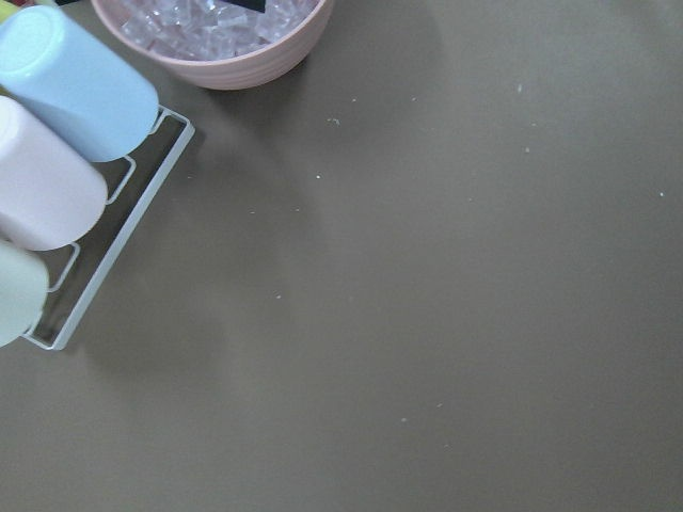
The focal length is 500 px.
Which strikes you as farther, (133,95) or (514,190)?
(514,190)

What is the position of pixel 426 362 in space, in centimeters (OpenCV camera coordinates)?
(6.7, 8.2, 39.3)

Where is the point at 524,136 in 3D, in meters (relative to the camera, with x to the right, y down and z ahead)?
(0.158, -0.106, 0.430)

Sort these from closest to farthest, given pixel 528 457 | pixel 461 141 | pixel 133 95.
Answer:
1. pixel 133 95
2. pixel 528 457
3. pixel 461 141

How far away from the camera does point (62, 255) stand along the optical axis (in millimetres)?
428

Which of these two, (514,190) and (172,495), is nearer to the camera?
(172,495)

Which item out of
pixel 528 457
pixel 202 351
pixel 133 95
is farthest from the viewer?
pixel 202 351

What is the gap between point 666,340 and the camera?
385 millimetres

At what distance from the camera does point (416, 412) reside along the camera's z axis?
1.264 ft

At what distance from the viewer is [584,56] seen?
443 mm

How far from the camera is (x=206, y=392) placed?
399 millimetres

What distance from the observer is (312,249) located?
1.376 ft

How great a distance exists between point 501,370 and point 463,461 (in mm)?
74

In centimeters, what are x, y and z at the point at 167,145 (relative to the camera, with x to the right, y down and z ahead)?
(-15.7, -10.2, 44.5)

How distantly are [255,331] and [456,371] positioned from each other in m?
0.16

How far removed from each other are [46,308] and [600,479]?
1.513ft

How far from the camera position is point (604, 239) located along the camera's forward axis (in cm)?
40.6

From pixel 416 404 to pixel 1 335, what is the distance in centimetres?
29.3

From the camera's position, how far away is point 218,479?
38.4cm

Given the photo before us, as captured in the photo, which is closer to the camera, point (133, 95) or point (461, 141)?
point (133, 95)

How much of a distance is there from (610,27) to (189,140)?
0.40 meters

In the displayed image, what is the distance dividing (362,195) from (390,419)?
0.607 feet

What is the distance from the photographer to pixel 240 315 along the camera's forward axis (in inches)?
16.16
